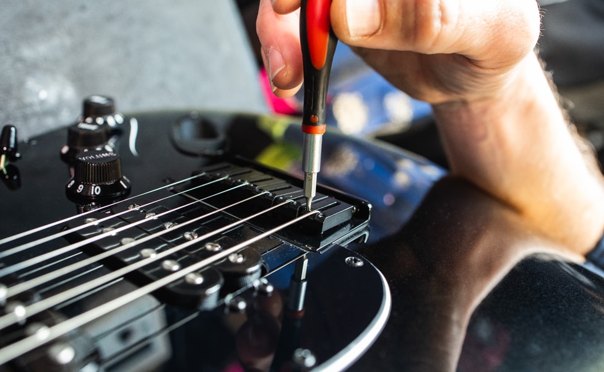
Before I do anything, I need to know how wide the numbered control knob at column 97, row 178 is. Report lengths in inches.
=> 0.9 in.
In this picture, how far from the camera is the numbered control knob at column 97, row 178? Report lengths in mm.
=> 252 mm.
